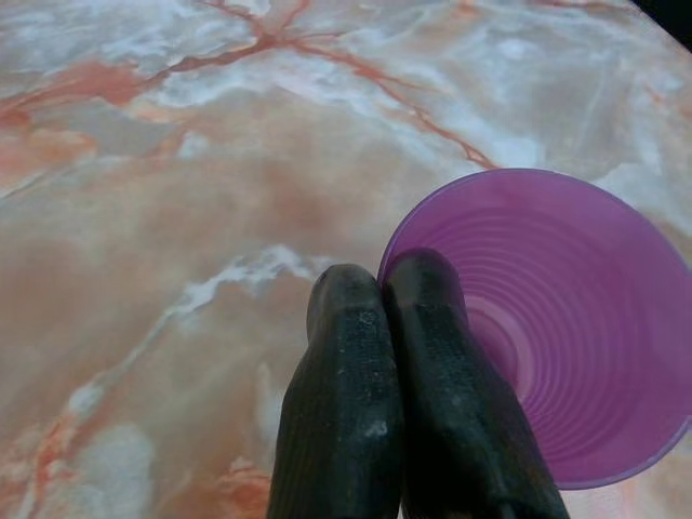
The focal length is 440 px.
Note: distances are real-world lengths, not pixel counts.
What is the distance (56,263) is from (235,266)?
0.291 ft

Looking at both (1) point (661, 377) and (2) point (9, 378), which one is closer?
(1) point (661, 377)

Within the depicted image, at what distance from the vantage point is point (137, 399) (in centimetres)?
17.8

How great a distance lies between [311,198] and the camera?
0.23m

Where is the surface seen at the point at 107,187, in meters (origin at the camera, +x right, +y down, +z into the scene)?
(-0.134, -0.039, 0.239)

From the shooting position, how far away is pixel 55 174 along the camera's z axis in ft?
0.80

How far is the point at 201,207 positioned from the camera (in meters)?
0.23

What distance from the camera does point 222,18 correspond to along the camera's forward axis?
13.01 inches

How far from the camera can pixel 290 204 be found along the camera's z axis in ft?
0.76

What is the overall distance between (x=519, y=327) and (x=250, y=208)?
0.15m

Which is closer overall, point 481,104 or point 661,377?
point 661,377

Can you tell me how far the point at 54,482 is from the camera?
16.2cm

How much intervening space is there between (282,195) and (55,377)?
133 millimetres

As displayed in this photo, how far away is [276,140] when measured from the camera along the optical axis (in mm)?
259

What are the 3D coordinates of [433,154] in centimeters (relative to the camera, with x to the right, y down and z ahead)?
(4.8, -6.0, 25.3)

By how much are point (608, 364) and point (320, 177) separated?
169 mm

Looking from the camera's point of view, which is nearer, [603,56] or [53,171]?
[53,171]

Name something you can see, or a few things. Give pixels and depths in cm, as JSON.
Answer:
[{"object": "purple cup", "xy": [562, 325], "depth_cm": 13.6}]
